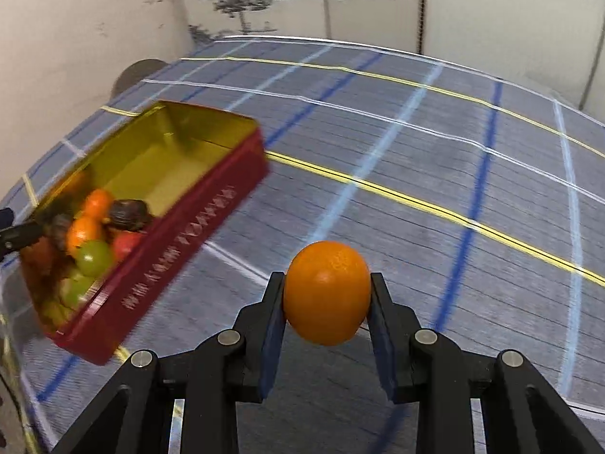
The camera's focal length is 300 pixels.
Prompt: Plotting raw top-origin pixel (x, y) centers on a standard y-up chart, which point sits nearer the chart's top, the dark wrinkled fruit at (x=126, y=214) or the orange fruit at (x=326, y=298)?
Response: the orange fruit

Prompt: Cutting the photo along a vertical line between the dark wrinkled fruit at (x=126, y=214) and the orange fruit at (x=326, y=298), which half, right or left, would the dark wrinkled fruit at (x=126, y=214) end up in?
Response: left

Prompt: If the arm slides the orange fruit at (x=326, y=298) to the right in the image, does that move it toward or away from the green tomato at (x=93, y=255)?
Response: away from

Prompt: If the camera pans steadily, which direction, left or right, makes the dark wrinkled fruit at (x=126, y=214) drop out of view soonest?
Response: right

